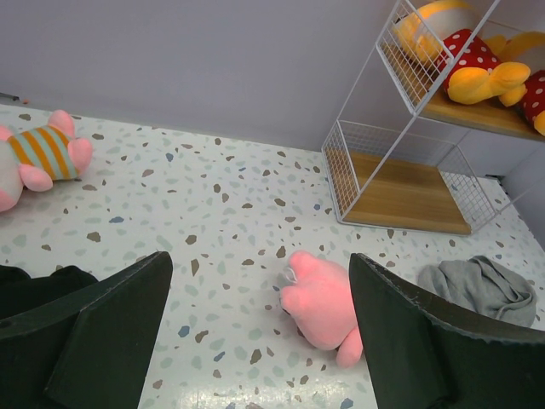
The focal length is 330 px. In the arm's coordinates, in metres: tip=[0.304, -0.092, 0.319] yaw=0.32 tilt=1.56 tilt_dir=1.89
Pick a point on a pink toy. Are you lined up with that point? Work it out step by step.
Pink toy: at (324, 298)
Spot straight below the gripper: (195, 400)
Gap right in the picture ≈ 0.132 m
Gap up in the picture ≈ 0.103 m
Picture right, in the arm's axes = (cos(yaw), sin(yaw)) = (cos(0.32), sin(0.32)) = (0.949, 0.315)
Picture up, in the arm's axes = (-sin(yaw), cos(yaw)) = (-0.315, 0.949)
Move = gap right × picture right + gap up × picture up = 0.132 × (0.949, 0.315) + 0.103 × (-0.315, 0.949) = (0.093, 0.139) m
Target = tip + move = (0.304, -0.092) + (0.093, 0.139) = (0.397, 0.047) m
Length of the move = √(0.093² + 0.139²) = 0.167 m
Lined up (within 0.02 m)? 0.167 ≥ 0.02, so no
